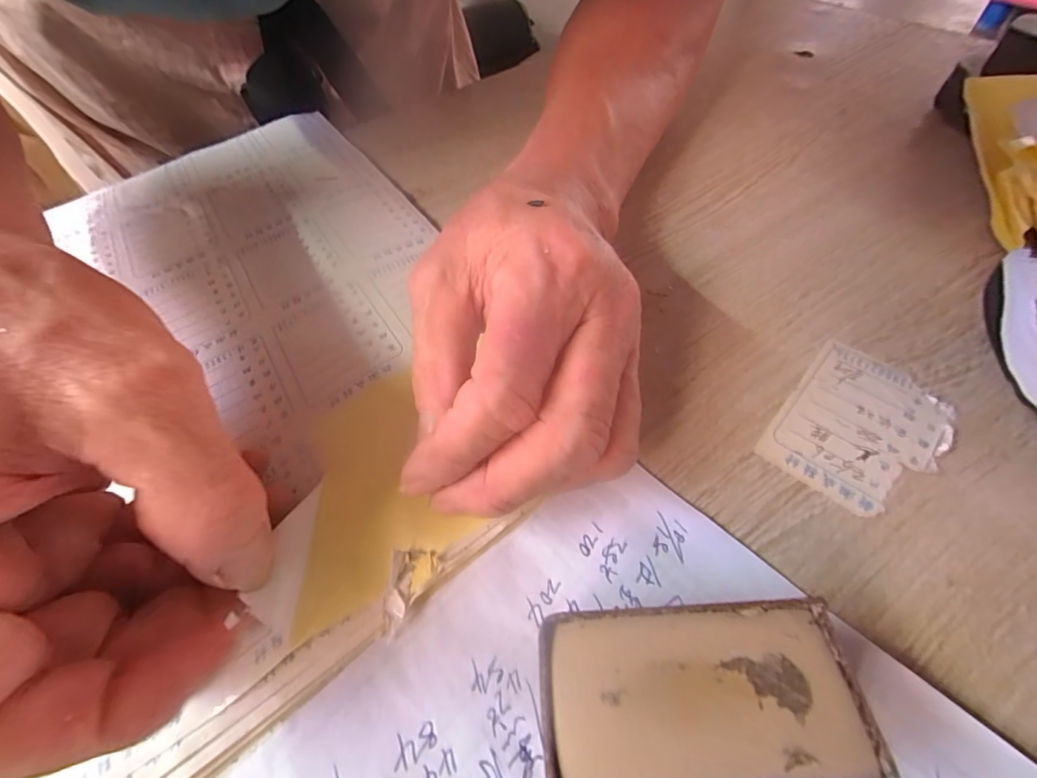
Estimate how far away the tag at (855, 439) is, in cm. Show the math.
Endpoints: (800, 381), (935, 470)
Actual span ≈ 6.0 cm
Span in pixels = sqrt((935 - 800)^2 + (470 - 381)^2) = 162 px
Focal length ≈ 440 px
Depth = focal length * actual span / span in pixels = 440 * 6.0 / 162 = 16.3 cm
